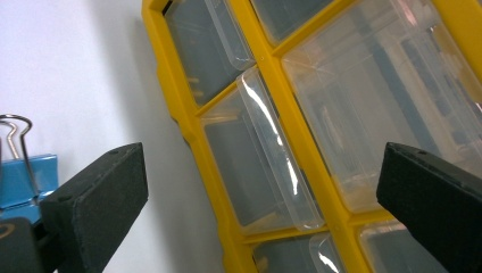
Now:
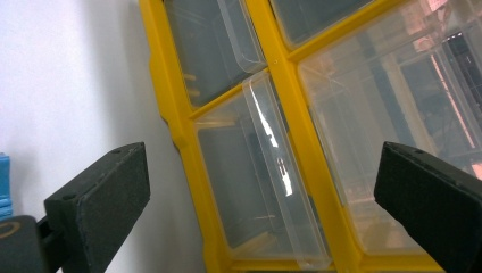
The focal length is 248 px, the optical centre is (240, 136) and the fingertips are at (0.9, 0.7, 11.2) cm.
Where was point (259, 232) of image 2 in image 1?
[267, 212]
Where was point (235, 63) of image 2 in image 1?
[229, 63]
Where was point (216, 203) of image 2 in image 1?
[226, 189]
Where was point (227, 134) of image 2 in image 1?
[231, 128]
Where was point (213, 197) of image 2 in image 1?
[223, 184]
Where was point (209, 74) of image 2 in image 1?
[210, 76]
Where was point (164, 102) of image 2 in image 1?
[172, 104]
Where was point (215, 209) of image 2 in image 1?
[226, 194]
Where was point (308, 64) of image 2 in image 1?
[291, 57]
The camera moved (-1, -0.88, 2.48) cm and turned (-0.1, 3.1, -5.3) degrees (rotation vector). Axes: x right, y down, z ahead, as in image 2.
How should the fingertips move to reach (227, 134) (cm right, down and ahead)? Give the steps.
Match in image 1: (231, 128)
Lens distortion: small
Without the rotation = (231, 128) rotated by (0.1, -3.1, 5.3) degrees = (218, 126)
Disparity in x = 218 − 227 = -9 px, too small to triangulate
Depth by eye ≈ 18.1 cm
Right of the camera = (x − centre x) × depth / focal length = (227 − 240) × 18.1 / 248 = -0.9 cm
Down from the camera = (y − centre y) × depth / focal length = (134 − 136) × 18.1 / 248 = -0.1 cm
From the fingertips = (right, down, depth) − fingertips = (-0.9, -0.1, 18.1) − (0.9, 0.7, 11.2) = (-1.8, -0.8, 6.9) cm
If I closed now, would that point be between the fingertips? no
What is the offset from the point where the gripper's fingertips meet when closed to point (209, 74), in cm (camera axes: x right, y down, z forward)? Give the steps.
Match in image 1: (210, 76)
Lens distortion: small
Without the rotation = (210, 76) rotated by (0.1, -3.1, 5.3) degrees = (202, 72)
Disparity in x = 202 − 209 = -7 px, too small to triangulate
Depth by eye ≈ 19.3 cm
Right of the camera = (x − centre x) × depth / focal length = (209 − 240) × 19.3 / 248 = -2.4 cm
Down from the camera = (y − centre y) × depth / focal length = (74 − 136) × 19.3 / 248 = -4.8 cm
From the fingertips = (right, down, depth) − fingertips = (-2.4, -4.8, 19.3) − (0.9, 0.7, 11.2) = (-3.3, -5.5, 8.1) cm
If I closed now, would that point be between the fingertips? no
